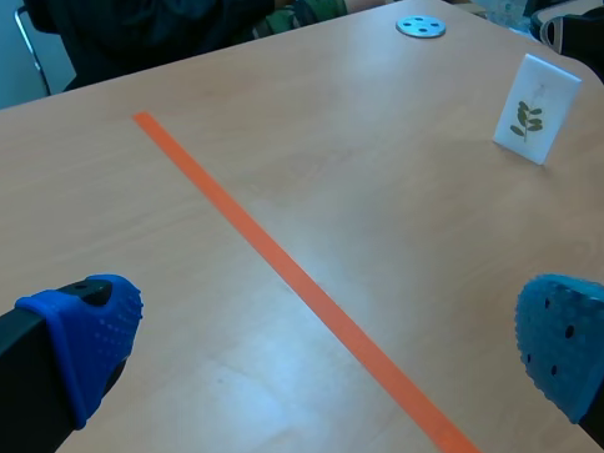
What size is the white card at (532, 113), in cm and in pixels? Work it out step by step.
True span ≈ 8.9 cm
Edges: (516, 151), (554, 67)
Span in the image = √((554 − 516)² + (151 − 67)²) = 92 px
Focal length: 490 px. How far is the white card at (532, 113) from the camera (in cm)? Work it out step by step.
Distance = focal length × true span / span in the image = 490 × 8.9 / 92 = 47.4 cm
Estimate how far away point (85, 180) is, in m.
0.465
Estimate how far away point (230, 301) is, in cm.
37.8
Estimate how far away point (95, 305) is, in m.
0.095
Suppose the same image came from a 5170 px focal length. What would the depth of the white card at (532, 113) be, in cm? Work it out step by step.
Distance = focal length × true span / span in the image = 5170 × 8.9 / 92 = 500.1 cm
